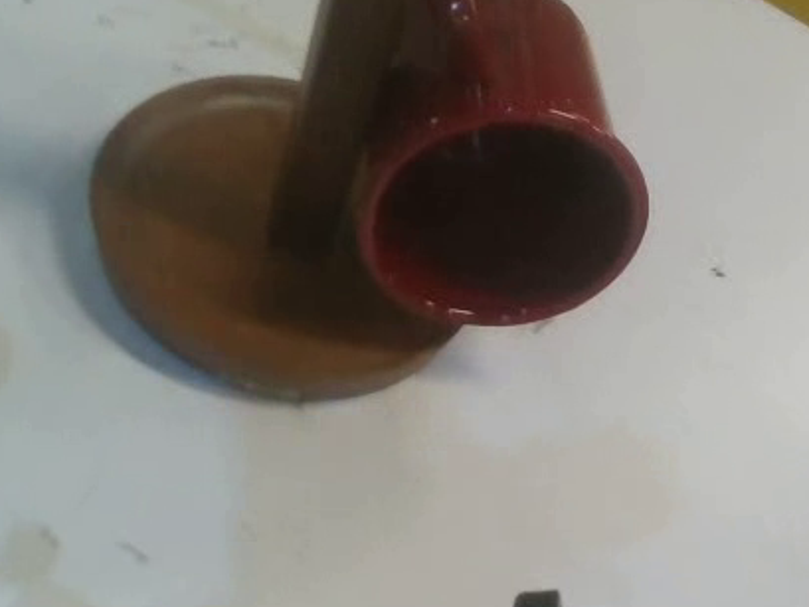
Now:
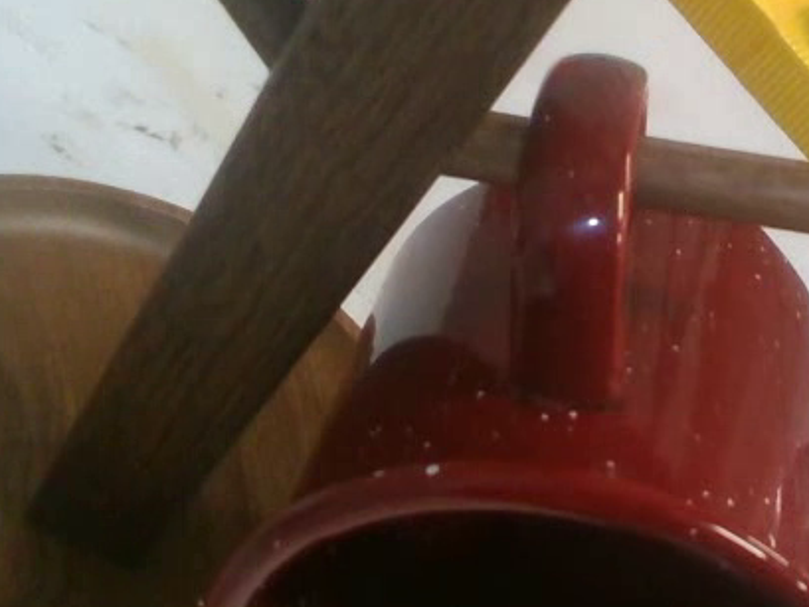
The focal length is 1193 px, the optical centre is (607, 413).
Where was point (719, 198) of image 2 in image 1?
out of view
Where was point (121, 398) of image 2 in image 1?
[305, 155]
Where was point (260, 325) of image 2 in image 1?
[357, 94]
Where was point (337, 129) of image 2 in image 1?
out of view
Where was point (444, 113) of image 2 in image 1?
out of view
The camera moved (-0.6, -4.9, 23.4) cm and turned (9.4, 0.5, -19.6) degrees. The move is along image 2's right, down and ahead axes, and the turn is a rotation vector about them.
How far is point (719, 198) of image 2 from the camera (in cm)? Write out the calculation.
Match in image 1: out of view, so can't triangulate
Estimated depth ≈ 15.6 cm
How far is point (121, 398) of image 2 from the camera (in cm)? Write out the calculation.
Match in image 1: (305, 155)
Lens distortion: small
Corrected for the turn = (305, 155) rotated by (-9.4, -0.5, 19.6) degrees = (371, 265)
Parallax in x = 371 − 121 = 250 px
Pixels from centre = 371 − 607 = -236 px
Depth = (focal length × move right − pixels from centre × move ahead) ÷ parallax = (1193 × (-0.6) − (-236) × 23.4) ÷ 250 = (-715.8 − (-5522.4)) ÷ 250 = 4806.6 ÷ 250 = 19.2 cm
